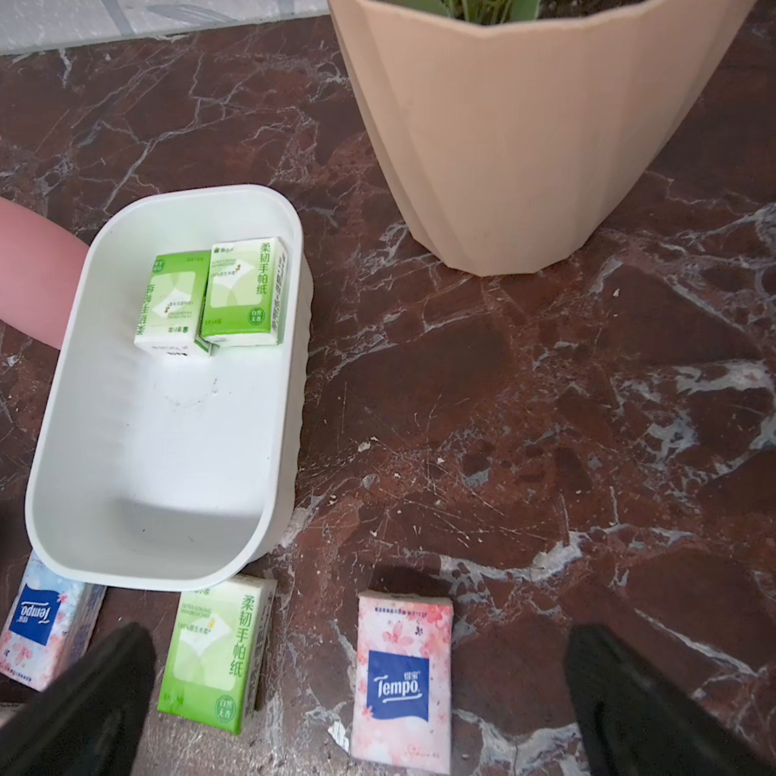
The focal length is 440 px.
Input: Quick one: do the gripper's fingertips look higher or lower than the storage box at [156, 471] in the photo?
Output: lower
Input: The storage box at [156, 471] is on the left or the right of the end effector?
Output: left
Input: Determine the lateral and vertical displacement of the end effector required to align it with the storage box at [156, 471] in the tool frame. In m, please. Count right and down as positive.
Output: -0.153, 0.108
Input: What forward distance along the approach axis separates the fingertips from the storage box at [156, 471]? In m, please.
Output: 0.202
